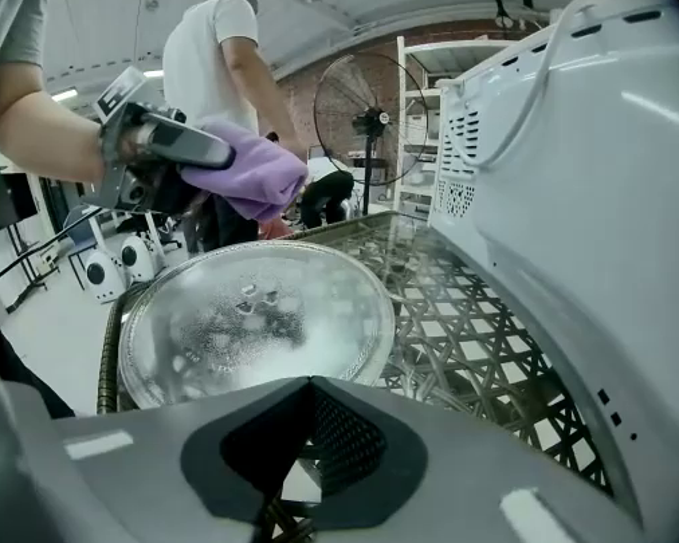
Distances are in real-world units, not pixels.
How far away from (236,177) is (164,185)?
0.281 ft

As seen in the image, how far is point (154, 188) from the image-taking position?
14.6 centimetres

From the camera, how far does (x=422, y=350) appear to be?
166 millimetres

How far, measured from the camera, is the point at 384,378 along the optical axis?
142 mm

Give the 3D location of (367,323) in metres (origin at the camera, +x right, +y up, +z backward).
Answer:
(0.026, -0.048, -0.182)

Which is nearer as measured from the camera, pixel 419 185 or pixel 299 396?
pixel 299 396

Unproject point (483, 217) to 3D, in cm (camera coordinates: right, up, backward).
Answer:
(13.4, 4.9, -16.7)

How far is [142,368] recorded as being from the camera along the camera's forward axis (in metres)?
0.104

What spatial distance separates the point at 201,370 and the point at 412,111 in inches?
85.67

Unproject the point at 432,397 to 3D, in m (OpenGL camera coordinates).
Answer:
(0.069, -0.089, -0.126)

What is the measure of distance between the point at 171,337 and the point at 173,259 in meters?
2.524

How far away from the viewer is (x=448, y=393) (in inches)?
5.06

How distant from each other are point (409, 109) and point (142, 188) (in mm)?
2109

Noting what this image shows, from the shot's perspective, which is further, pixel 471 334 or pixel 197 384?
pixel 471 334

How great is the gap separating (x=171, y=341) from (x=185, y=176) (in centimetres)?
15.5

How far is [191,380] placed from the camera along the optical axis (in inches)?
4.56

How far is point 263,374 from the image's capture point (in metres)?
0.136

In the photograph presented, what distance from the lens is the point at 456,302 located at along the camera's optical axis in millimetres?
227

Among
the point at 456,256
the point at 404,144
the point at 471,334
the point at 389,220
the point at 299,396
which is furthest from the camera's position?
the point at 404,144

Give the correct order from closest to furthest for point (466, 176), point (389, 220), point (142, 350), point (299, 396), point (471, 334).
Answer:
point (299, 396) < point (142, 350) < point (471, 334) < point (466, 176) < point (389, 220)

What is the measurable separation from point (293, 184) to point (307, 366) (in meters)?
0.153

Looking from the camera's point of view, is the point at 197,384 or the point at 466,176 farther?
the point at 466,176

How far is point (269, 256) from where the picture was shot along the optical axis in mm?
256
